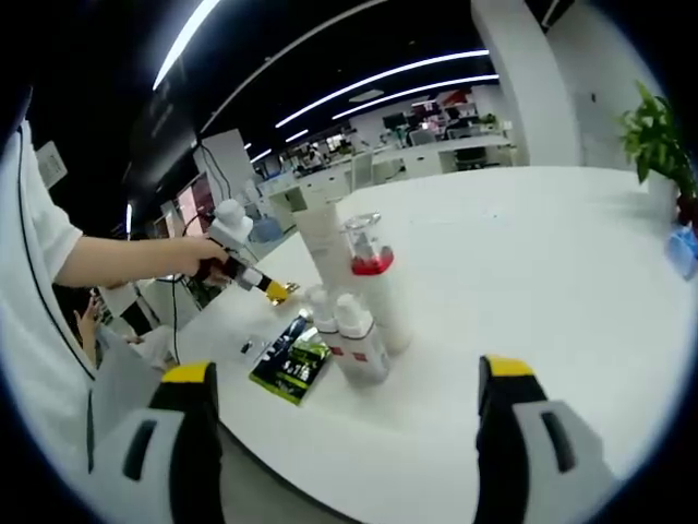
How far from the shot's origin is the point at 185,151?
48.8 centimetres

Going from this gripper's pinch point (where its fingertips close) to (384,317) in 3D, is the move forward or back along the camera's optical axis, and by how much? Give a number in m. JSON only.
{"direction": "forward", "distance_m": 0.104}

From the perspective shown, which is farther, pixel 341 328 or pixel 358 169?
pixel 358 169

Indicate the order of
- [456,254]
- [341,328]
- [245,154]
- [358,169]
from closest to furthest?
[341,328], [456,254], [358,169], [245,154]

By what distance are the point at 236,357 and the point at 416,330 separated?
1.000 ft

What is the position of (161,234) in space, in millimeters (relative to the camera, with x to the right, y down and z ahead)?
(-1364, -194, 1273)

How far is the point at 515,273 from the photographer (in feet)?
0.944

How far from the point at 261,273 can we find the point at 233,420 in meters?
0.232

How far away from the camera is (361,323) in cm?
19.8

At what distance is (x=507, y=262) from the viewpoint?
0.316 meters

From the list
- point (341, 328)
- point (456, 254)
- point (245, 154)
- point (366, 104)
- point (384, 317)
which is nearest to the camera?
point (341, 328)

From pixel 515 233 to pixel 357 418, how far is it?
438 mm

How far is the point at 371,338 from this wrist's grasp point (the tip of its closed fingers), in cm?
8.0

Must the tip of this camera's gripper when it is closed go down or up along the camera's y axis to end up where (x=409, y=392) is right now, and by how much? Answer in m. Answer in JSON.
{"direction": "down", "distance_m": 0.085}

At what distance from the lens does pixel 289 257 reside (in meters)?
0.685

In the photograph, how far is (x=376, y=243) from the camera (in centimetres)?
21.3

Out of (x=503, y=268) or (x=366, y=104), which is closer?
(x=503, y=268)

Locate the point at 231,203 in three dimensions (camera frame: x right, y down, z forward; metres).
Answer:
(-0.191, -0.094, 0.337)

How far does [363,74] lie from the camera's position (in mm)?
3543

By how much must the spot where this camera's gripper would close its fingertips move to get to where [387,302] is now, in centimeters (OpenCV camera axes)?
(2.9, -1.3, 9.6)

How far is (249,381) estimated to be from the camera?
0.943 ft

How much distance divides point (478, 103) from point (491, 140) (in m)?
3.393

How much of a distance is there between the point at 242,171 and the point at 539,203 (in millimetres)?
4756

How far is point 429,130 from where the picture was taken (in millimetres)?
3428

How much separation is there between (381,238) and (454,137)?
12.183 ft

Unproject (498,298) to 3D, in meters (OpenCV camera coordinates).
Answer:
(0.211, 0.053, 0.264)

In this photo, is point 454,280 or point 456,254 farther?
point 456,254
